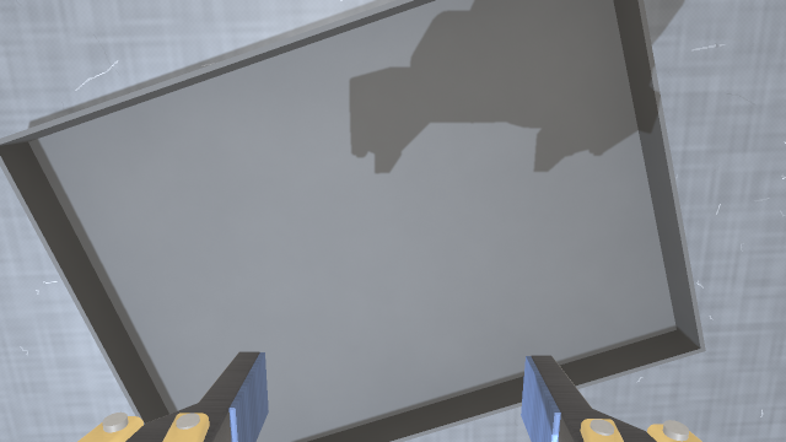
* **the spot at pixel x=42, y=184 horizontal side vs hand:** left
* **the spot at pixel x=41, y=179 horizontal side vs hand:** left
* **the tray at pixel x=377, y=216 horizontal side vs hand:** left
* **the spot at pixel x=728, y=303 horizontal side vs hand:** right
